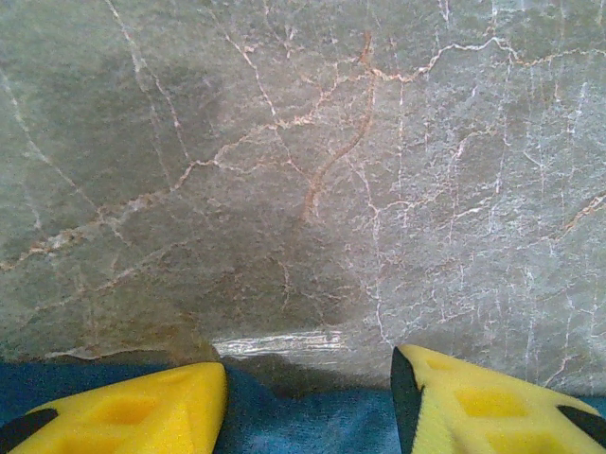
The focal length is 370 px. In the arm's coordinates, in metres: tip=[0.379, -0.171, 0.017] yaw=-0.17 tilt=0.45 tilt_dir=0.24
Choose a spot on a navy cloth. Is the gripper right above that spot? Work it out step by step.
Navy cloth: at (339, 421)
Going straight down, the gripper lands at: (293, 351)
Gap right in the image: about 0.010 m
Gap up in the image: about -0.020 m
Image right, in the arm's axes = (cos(yaw), sin(yaw)) = (cos(-0.17), sin(-0.17)) = (0.986, -0.169)
Image up, in the arm's axes = (-sin(yaw), cos(yaw)) = (0.169, 0.986)
Move = gap right * image right + gap up * image up = 0.010 * (0.986, -0.169) + (-0.020) * (0.169, 0.986) = (0.006, -0.021) m
Target = tip + move = (0.379, -0.171) + (0.006, -0.021) = (0.385, -0.192) m
Length of the move = sqrt(0.006^2 + (-0.021)^2) = 0.022 m
Lined up (within 0.02 m)? 0.022 >= 0.02, so no
